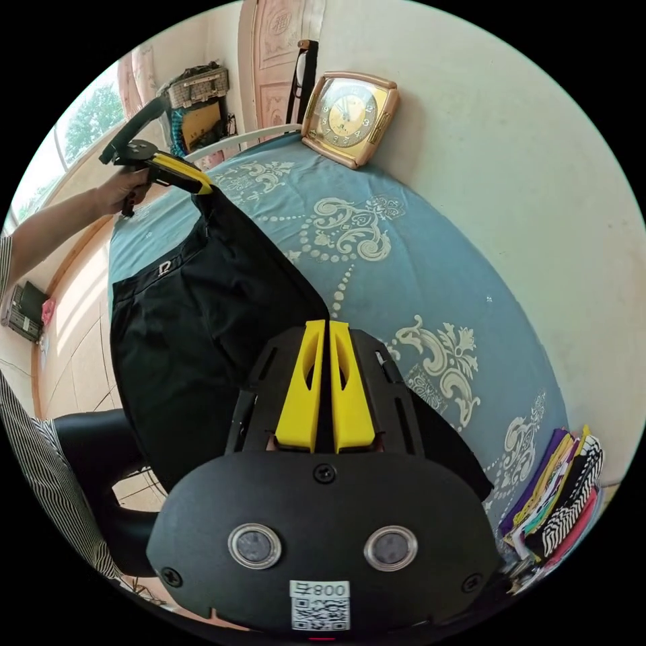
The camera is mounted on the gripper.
Measure how far the surface at (196, 272) and the surface at (217, 266) are from each other. Give it in cm. A rough figure will do. Answer: 4 cm
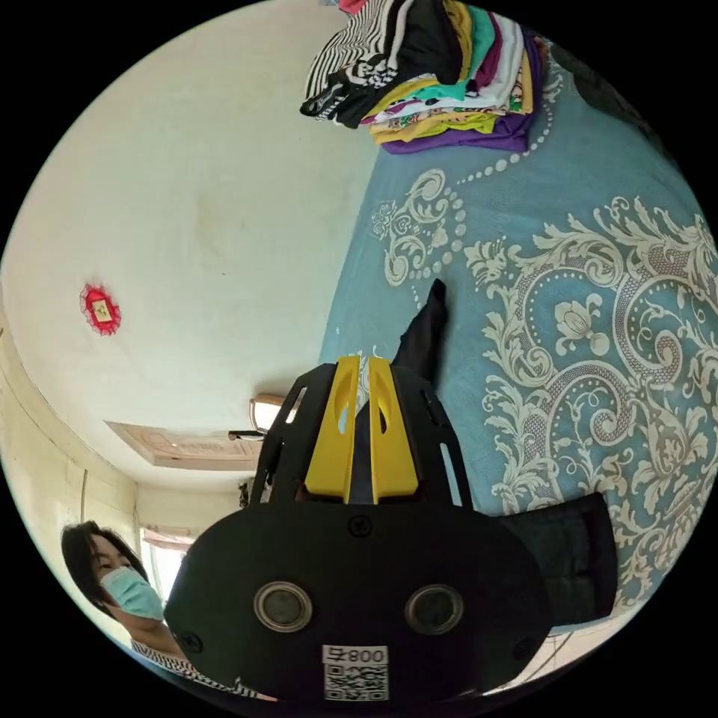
Measure how far the surface at (191, 265) and the surface at (358, 221) are from each other. Give it in cm. A rough figure will do. Answer: 44 cm
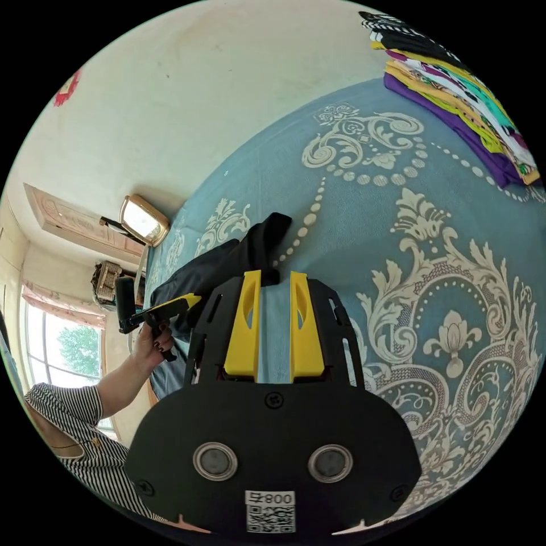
Measure how far the surface at (158, 191) and the surface at (252, 135) are from each other. Give it in cm. A rough figure will do. Answer: 45 cm
